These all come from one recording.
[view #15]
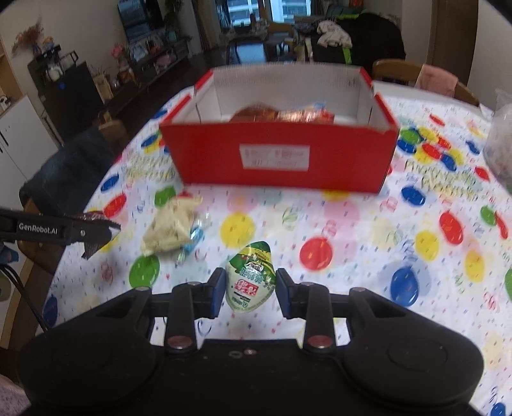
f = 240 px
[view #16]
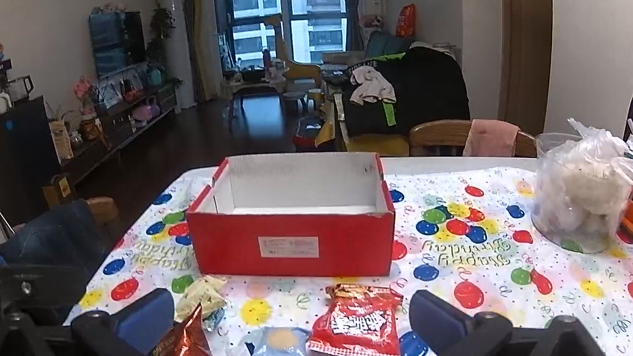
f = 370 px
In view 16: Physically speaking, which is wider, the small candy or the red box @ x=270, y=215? red box
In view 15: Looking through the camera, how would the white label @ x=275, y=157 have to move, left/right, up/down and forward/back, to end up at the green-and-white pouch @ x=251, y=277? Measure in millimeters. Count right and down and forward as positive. (-28, 106, -132)
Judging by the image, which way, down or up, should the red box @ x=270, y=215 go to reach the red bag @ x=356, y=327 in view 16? down
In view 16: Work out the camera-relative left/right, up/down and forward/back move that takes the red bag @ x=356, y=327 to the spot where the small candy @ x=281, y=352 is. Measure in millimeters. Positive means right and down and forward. (-85, 20, -20)
